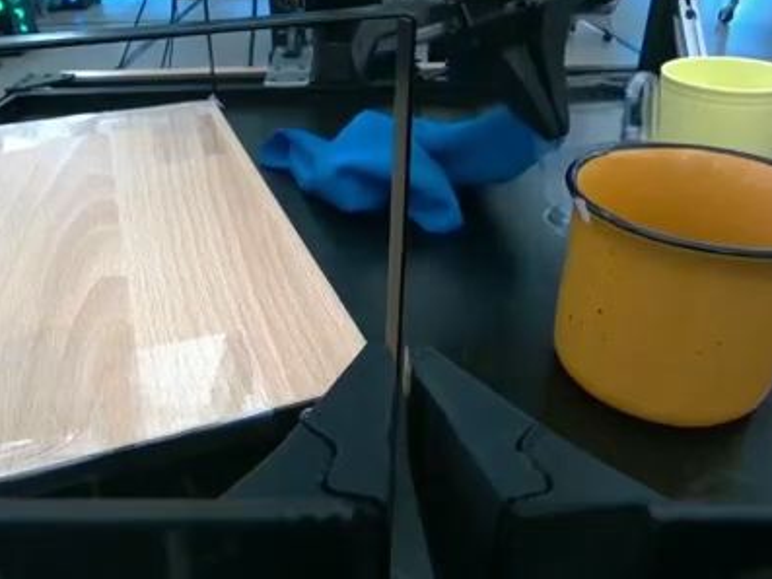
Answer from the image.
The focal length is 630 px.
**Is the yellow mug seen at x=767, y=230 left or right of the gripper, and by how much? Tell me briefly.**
18.4 centimeters right, approximately.

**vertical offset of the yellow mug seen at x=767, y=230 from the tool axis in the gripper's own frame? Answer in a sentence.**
Go 2.7 centimeters down.

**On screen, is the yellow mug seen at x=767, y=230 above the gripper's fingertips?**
Yes.

